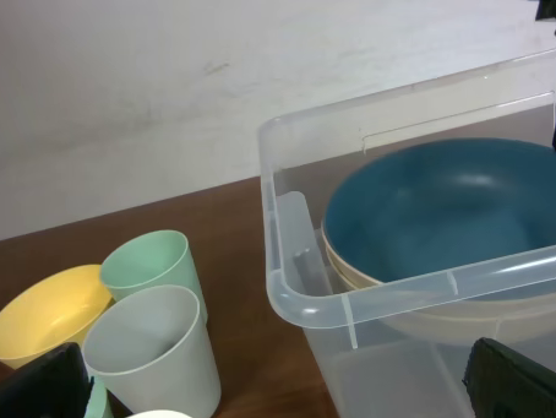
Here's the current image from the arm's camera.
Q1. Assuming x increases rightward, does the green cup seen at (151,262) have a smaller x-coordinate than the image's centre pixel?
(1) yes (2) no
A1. 1

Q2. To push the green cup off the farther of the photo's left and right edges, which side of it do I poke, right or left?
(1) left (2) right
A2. 1

